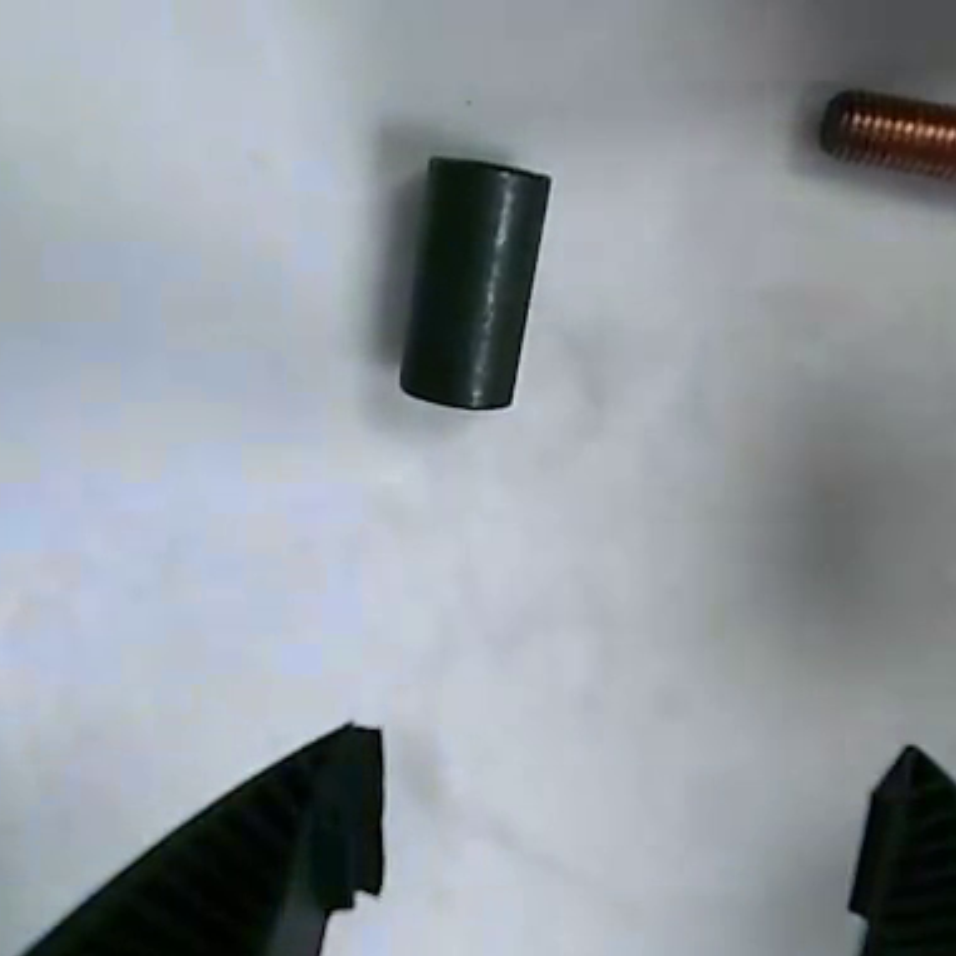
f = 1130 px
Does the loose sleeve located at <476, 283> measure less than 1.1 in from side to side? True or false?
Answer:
True
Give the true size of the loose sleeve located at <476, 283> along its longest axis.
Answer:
It measures roughly 1.4 in.
